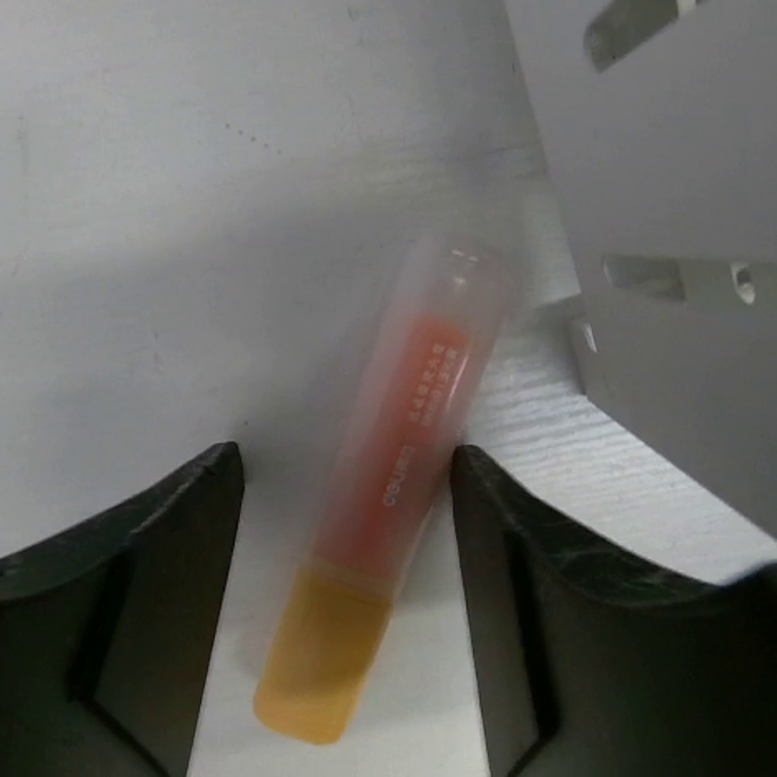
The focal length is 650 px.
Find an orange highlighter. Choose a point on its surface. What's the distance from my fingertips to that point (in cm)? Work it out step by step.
Where the fingertips would meet: pixel (344, 459), depth ≈ 14.9 cm
Orange highlighter: pixel (455, 288), depth ≈ 14.2 cm
Ahead = object depth − fingertip depth = 14.2 − 14.9 = -0.7 cm
Right of the fingertips ≈ 2.5 cm
Down from the fingertips ≈ -3.8 cm
Total distance = √(ahead² + right² + down²) = √((-0.7)² + 2.5² + (-3.8)²) = 4.6 cm
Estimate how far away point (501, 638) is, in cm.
9.5
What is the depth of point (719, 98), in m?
0.060
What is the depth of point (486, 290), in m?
0.142
